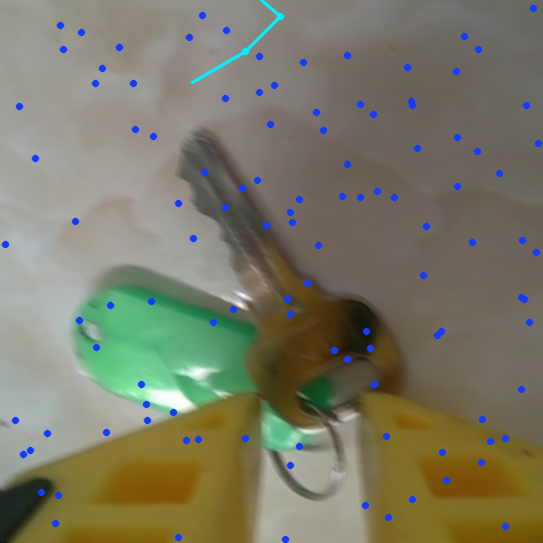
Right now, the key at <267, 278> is 2.5 centimetres from the gripper tips.
